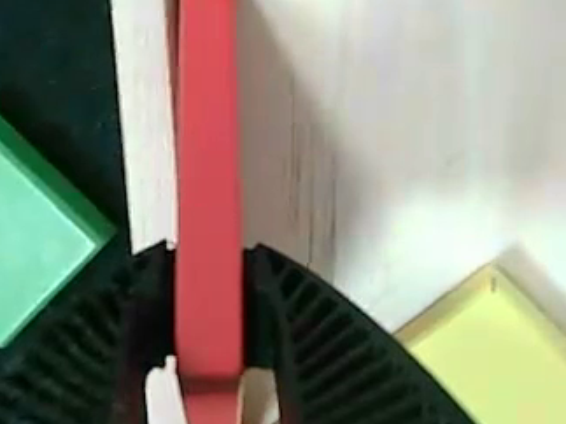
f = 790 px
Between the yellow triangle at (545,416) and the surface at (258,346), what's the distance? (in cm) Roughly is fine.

6 cm

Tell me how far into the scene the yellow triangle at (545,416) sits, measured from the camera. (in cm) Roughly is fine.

15 cm

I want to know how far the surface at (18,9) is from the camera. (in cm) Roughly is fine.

14 cm

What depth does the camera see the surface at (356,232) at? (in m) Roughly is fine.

0.14 m

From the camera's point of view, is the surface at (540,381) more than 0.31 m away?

no

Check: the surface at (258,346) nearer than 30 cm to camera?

yes

